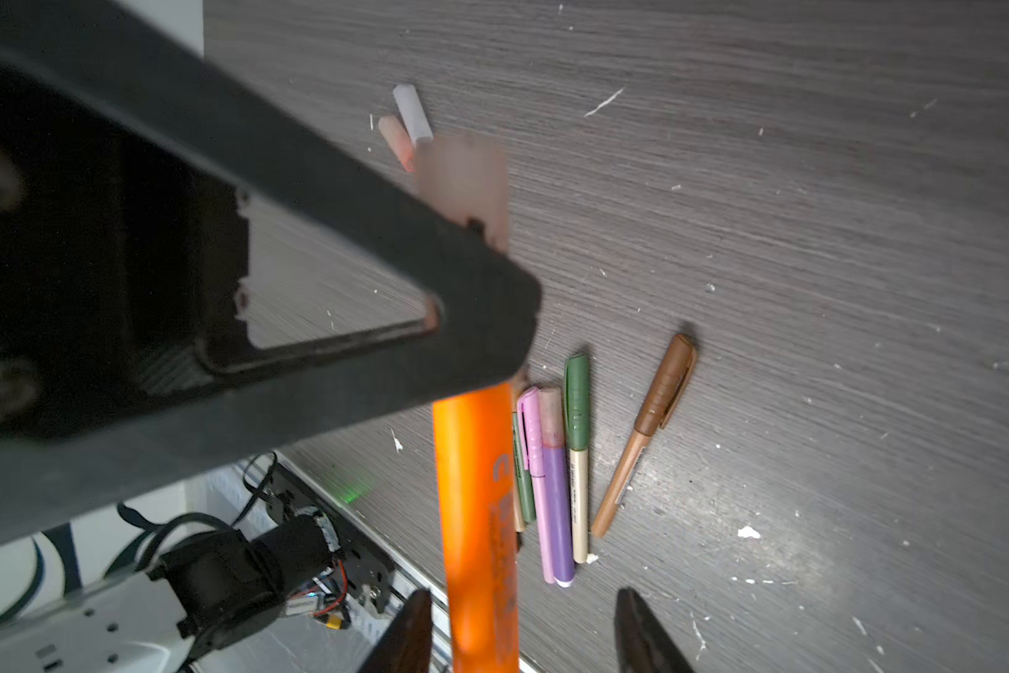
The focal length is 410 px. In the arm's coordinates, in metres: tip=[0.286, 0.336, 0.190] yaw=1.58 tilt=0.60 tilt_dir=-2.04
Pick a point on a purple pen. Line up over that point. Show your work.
Purple pen: pixel (550, 395)
Going straight down, the gripper lands at: (536, 607)
Gap right in the picture ≈ -0.088 m (measured parallel to the ground, though from here the point appears right of the landing spot)
Gap up in the picture ≈ 0.000 m
Picture right, in the arm's axes = (cos(yaw), sin(yaw)) = (cos(1.58), sin(1.58)) = (-0.009, 1.000)
Picture up, in the arm's axes = (-sin(yaw), cos(yaw)) = (-1.000, -0.009)
Move = gap right * picture right + gap up * picture up = -0.088 * (-0.009, 1.000) + 0.000 * (-1.000, -0.009) = (0.001, -0.088) m
Target = tip + move = (0.286, 0.336) + (0.001, -0.088) = (0.287, 0.248) m
Distance to move = sqrt(0.001^2 + (-0.088)^2) = 0.088 m
Already lined up (within 0.02 m)? 0.088 >= 0.02, so no
